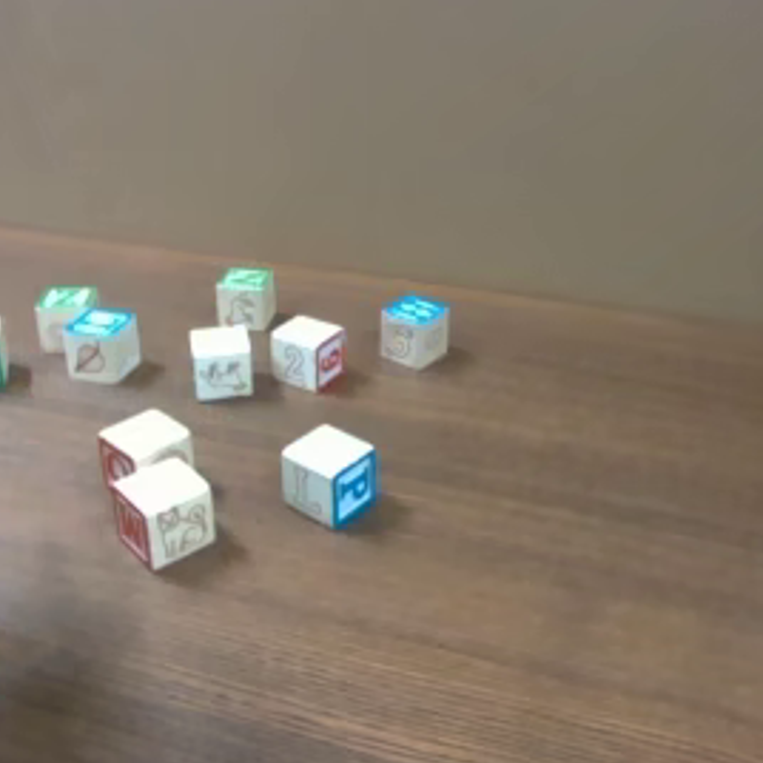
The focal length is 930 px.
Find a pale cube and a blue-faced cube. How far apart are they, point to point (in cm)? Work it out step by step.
Pale cube: at (163, 493), depth ≈ 37.2 cm
Blue-faced cube: at (328, 459), depth ≈ 39.8 cm
Offset across the image ≈ 6.4 cm
Depth offset = 39.8 - 37.2 = 2.6 cm
Distance = √(offset across the image² + depth offset²) = √(6.4² + 2.6²) = 6.9 cm
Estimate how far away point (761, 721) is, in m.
0.316
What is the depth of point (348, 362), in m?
0.540
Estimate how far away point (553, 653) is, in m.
0.341
